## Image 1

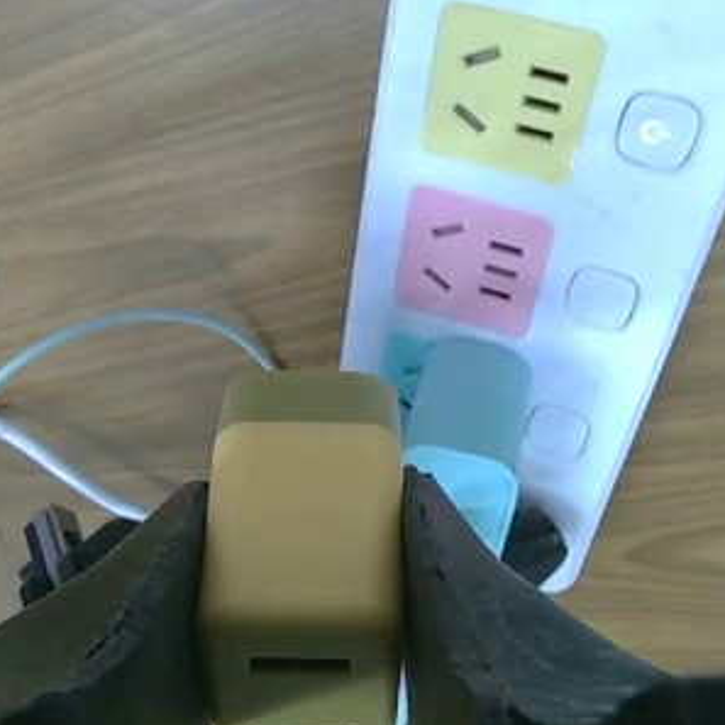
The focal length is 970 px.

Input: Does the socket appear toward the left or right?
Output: right
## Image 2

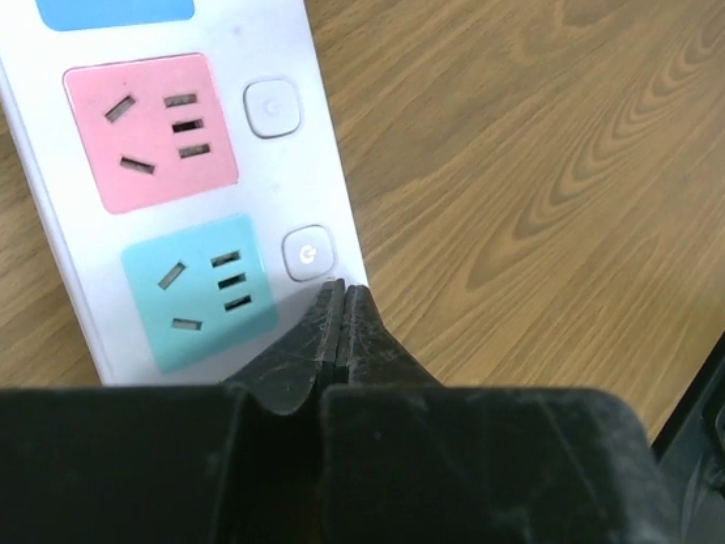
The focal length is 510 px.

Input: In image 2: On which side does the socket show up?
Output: left
